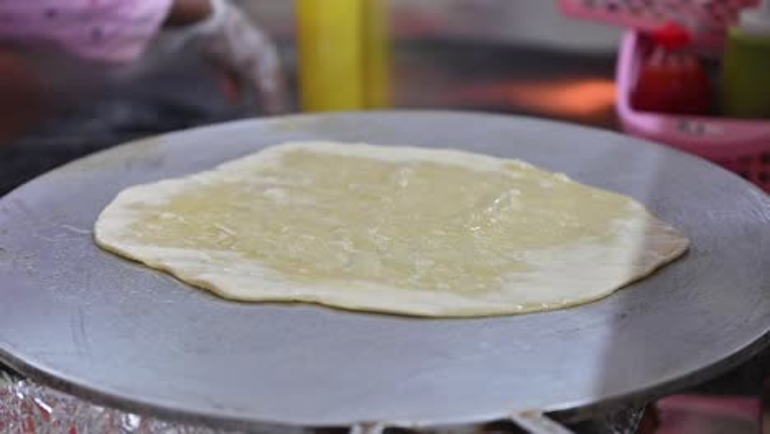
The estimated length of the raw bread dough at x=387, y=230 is 350 millimetres.
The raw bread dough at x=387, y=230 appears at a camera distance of 972 millimetres.
